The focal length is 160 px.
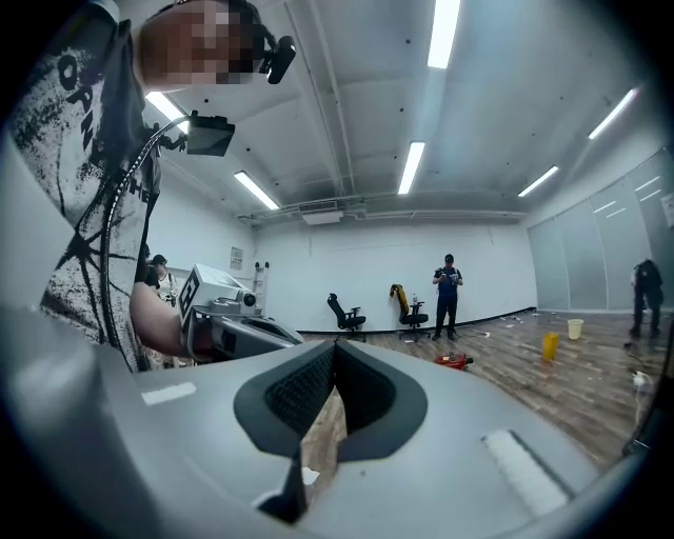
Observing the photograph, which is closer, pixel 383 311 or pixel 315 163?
pixel 315 163

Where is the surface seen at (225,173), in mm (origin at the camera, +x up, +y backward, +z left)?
(1747, -2497, 2161)

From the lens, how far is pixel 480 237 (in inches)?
139.28

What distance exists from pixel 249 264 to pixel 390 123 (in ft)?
15.55

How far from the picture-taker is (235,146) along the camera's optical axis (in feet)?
6.64

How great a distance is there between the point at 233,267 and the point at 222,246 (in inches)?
24.58

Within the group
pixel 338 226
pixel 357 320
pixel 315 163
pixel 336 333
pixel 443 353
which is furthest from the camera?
pixel 338 226

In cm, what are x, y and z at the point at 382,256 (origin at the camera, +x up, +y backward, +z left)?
(16.0, -391.5, -115.9)

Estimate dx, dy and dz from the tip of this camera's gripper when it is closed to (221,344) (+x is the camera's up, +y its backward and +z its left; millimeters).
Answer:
(-34, -29, 115)

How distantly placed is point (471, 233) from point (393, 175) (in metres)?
2.72

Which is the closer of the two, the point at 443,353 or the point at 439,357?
the point at 439,357

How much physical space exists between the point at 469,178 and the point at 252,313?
5167 millimetres

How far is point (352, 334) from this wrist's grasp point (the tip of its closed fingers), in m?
3.71

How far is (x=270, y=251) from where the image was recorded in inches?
175.55

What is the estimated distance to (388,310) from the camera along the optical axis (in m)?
3.67

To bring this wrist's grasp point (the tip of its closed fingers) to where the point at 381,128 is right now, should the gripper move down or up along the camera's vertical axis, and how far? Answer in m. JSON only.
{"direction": "up", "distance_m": 2.328}

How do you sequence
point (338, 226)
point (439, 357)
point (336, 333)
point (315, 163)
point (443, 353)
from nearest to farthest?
point (439, 357) < point (443, 353) < point (315, 163) < point (336, 333) < point (338, 226)

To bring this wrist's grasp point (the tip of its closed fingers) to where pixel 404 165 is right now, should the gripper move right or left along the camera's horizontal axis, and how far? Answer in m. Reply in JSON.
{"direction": "right", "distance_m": 1.030}

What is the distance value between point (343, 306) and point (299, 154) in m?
3.46

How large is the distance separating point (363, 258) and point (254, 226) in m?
3.45

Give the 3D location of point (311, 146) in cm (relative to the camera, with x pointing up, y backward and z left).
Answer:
(204.6, -243.4, 45.0)

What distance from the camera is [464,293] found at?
340.2 cm

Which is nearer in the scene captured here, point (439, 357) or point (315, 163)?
point (439, 357)

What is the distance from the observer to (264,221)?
4477 millimetres

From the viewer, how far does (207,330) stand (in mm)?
138

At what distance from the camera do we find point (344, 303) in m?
3.87

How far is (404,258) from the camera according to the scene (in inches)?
150.15
